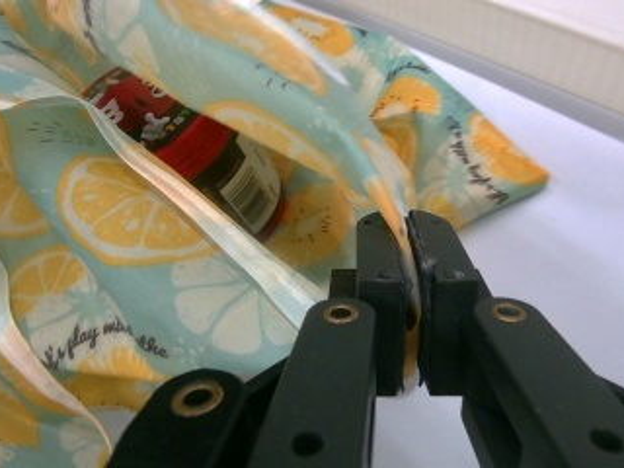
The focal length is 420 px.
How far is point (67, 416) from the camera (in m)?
0.148
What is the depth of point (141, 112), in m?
0.152
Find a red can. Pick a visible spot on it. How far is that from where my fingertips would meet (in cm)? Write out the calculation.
Where the fingertips would meet: pixel (408, 266), depth ≈ 11.2 cm
Red can: pixel (174, 121), depth ≈ 14.8 cm
Ahead = object depth - fingertip depth = 14.8 - 11.2 = 3.6 cm
Right of the fingertips ≈ -7.9 cm
Down from the fingertips ≈ -4.8 cm
Distance = √(ahead² + right² + down²) = √(3.6² + (-7.9)² + (-4.8)²) = 9.9 cm
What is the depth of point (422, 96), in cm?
20.2
